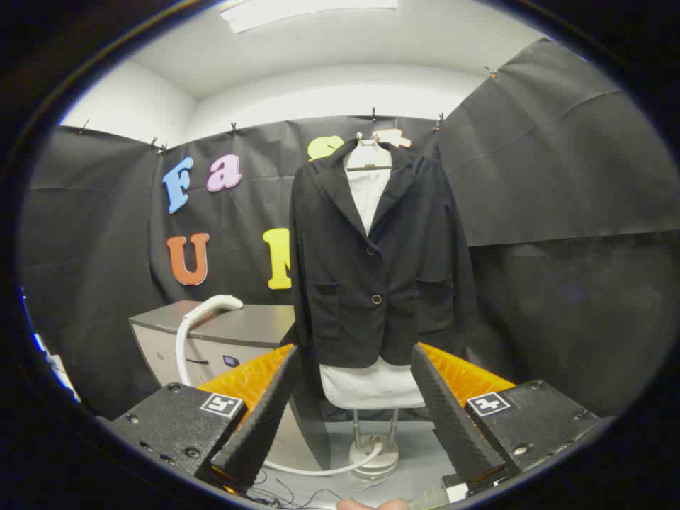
closer one (the point at (180,299), the point at (480,394)) = The point at (480,394)
the point at (265,135) camera distance = 39.4 inches
depth to the point at (465,140) = 29.5 inches
distance camera to the point at (518,278) = 21.9 inches
shallower of the point at (419,169) and the point at (256,171) = The point at (419,169)
